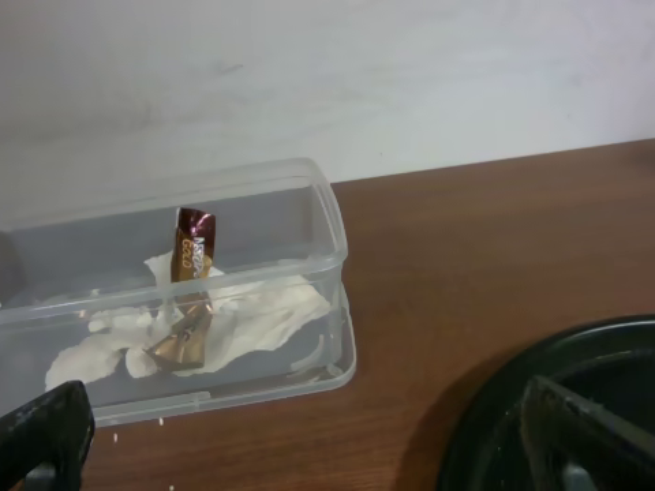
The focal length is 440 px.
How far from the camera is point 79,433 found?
88 mm

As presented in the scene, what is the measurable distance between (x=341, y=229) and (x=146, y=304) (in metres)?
0.128

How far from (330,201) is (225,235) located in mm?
157

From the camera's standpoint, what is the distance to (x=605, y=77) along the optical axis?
59.9 cm

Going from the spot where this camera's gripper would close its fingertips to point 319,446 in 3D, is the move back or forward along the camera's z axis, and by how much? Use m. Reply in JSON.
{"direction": "forward", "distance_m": 0.180}

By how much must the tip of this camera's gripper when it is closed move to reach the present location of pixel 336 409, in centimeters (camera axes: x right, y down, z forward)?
(1.1, 7.6, 20.2)

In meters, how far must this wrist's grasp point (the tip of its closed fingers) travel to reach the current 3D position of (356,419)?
0.211

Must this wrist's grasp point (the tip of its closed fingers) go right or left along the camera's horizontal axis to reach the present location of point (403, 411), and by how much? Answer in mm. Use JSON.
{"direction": "right", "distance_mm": 54}

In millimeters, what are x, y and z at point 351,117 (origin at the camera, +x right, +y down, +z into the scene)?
(31, -168, 587)

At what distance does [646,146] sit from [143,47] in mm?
684

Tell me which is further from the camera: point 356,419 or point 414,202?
point 414,202

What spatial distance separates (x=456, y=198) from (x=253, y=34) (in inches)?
12.41

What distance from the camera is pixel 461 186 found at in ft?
1.908

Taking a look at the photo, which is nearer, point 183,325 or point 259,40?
point 183,325

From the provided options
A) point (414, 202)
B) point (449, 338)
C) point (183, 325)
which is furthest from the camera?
point (414, 202)

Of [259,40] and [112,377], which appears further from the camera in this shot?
[259,40]

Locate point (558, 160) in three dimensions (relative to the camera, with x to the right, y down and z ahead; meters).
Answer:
(0.321, -0.118, 0.625)

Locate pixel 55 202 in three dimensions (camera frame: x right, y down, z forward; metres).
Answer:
(-0.377, -0.060, 0.595)

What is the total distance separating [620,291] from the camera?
1.231 feet

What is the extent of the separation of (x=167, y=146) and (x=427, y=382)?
0.448 meters

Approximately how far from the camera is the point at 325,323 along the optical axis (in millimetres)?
318

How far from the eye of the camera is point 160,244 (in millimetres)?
443

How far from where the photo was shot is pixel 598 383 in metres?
0.292

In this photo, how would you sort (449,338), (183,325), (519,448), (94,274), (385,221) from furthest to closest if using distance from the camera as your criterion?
(385,221)
(94,274)
(449,338)
(183,325)
(519,448)

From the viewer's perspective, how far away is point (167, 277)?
0.416m

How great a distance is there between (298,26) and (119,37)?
8.29 inches

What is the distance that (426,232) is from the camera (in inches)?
19.17
